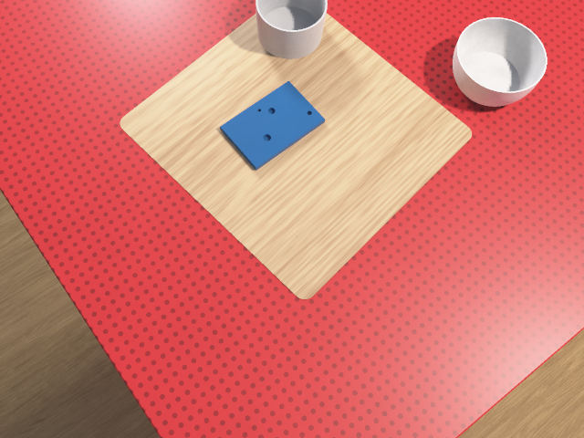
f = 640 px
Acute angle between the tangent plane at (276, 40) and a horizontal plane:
88 degrees
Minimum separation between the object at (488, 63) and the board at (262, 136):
200 mm
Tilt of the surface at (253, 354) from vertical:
90 degrees
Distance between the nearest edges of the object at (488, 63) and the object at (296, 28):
192 mm
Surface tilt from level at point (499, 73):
0 degrees
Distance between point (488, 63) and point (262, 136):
368 mm
